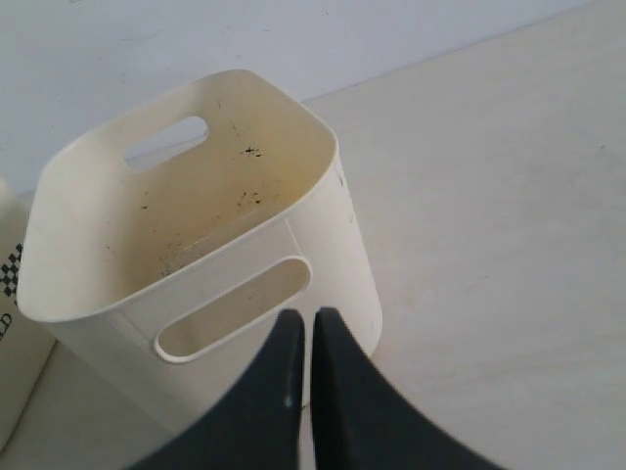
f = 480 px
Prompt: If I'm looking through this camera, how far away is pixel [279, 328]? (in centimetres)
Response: About 10.4 centimeters

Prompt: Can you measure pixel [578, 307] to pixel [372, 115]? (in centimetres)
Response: About 33.1 centimeters

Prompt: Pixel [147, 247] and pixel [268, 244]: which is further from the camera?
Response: Pixel [147, 247]

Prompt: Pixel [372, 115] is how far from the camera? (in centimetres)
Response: About 55.4 centimeters

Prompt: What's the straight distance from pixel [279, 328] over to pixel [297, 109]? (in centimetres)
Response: About 21.2 centimeters

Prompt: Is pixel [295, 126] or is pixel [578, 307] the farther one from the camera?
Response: Pixel [295, 126]

